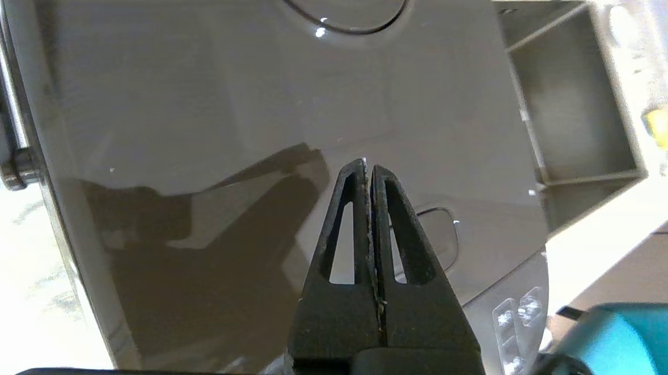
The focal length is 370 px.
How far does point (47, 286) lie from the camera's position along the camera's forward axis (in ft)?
0.868

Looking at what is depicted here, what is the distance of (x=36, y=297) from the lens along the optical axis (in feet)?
0.853

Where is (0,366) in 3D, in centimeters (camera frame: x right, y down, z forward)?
(-22.5, 12.0, 24.4)

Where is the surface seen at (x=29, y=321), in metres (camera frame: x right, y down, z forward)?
(-0.216, 0.095, 0.256)

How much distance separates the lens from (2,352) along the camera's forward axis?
0.246 metres

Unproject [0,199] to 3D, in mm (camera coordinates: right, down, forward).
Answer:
(-238, 9, 259)

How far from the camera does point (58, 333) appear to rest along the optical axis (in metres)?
0.262

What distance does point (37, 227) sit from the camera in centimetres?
26.6

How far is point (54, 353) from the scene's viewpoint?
25.9cm

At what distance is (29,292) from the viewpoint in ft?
0.849

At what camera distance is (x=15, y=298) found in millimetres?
255

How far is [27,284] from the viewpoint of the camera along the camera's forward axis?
0.849ft
